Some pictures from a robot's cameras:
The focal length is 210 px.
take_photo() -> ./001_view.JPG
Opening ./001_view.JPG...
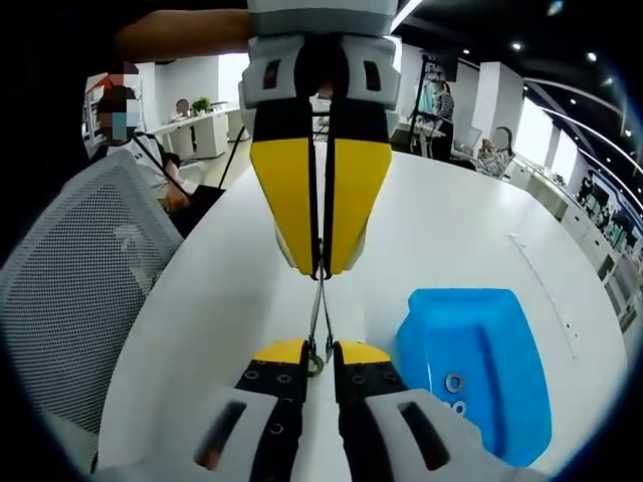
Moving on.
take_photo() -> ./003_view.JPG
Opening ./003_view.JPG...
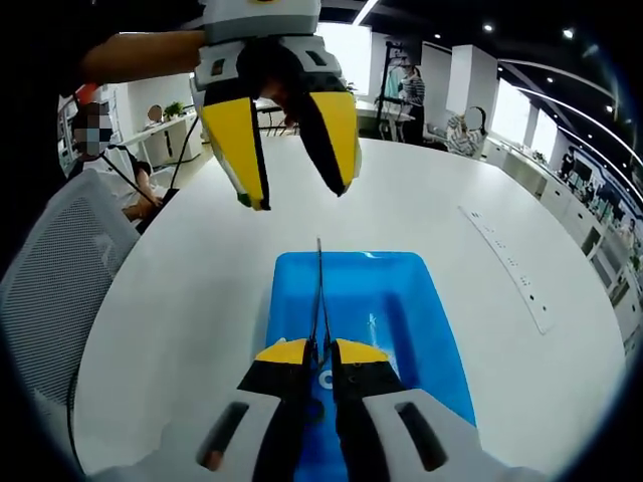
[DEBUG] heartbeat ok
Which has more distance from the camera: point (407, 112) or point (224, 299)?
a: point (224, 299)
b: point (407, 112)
b
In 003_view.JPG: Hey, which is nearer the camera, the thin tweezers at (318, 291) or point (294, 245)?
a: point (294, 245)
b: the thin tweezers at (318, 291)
b
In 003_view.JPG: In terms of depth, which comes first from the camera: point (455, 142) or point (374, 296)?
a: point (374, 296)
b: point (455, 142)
a
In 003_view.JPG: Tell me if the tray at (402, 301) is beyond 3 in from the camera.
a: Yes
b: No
a
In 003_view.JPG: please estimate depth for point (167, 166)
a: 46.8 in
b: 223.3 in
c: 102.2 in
c
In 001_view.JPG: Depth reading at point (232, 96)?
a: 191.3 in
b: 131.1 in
b
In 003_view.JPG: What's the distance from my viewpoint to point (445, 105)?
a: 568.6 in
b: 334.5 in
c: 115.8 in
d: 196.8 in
c
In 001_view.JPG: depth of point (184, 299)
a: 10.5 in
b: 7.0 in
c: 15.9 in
b
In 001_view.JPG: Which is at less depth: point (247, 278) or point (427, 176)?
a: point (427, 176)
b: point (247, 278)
b
